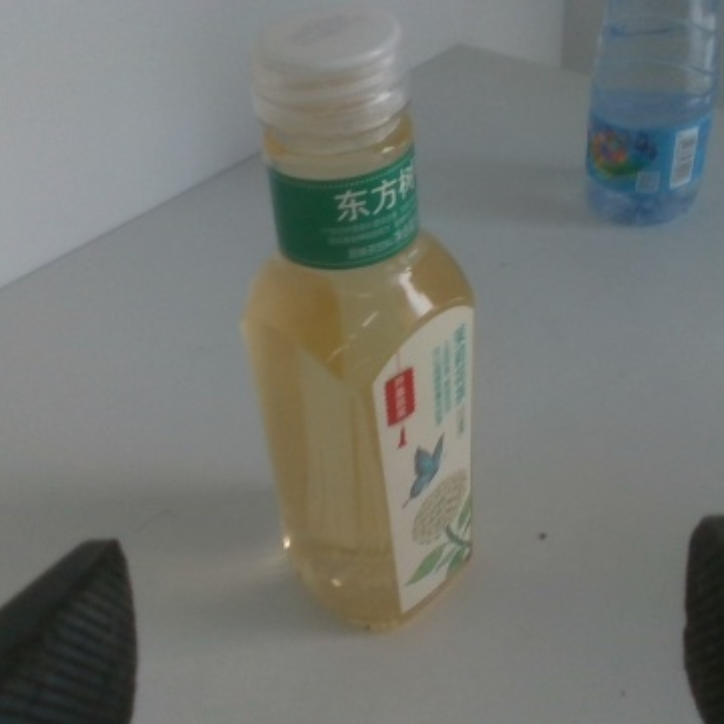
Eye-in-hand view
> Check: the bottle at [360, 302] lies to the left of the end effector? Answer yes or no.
Yes.
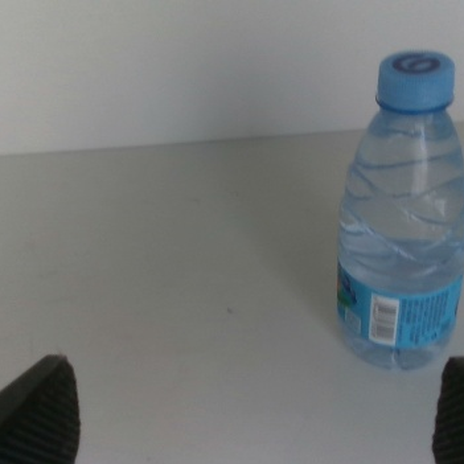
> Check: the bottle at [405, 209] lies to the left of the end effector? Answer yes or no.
No.
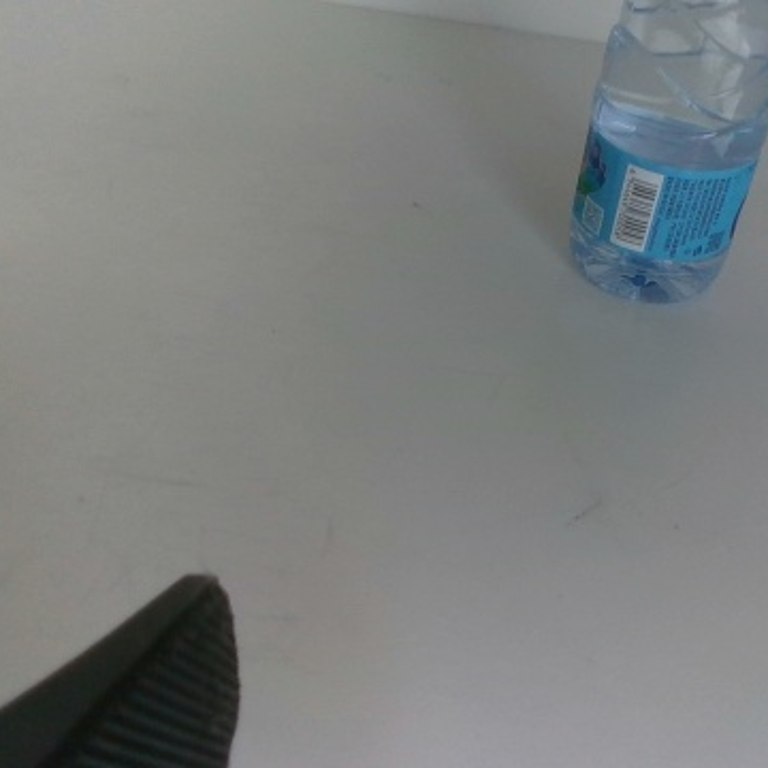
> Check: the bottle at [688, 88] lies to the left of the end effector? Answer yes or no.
No.
